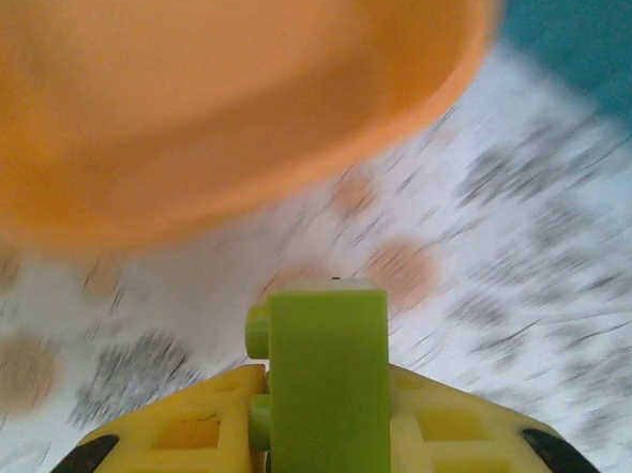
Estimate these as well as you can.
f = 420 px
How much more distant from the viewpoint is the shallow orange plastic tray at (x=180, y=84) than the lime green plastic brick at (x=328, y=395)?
10.2 centimeters
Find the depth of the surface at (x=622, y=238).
18.3 centimeters
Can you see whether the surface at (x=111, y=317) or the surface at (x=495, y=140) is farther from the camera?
The surface at (x=495, y=140)
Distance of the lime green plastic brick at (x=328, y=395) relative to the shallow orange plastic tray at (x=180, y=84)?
14.6 centimeters
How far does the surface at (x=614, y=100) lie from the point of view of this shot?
19.1 centimeters
